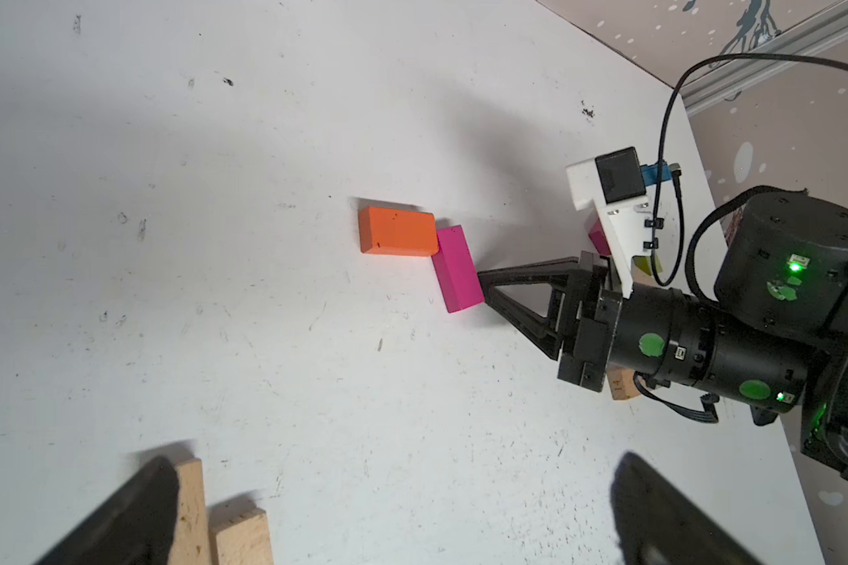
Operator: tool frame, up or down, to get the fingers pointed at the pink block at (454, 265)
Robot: down
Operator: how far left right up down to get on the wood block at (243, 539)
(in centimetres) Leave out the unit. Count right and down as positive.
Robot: [-7.1, 13.3]
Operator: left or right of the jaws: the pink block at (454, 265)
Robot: right
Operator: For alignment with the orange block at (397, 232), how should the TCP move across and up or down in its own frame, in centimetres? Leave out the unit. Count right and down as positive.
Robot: [0.4, 6.1]
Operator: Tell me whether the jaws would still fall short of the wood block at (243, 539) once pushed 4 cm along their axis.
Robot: yes
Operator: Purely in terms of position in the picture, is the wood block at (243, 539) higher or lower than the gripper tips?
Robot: lower
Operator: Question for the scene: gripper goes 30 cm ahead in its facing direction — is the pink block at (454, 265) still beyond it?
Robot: no
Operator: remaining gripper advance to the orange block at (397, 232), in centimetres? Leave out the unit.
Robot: 21.7
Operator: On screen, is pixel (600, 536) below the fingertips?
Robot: yes
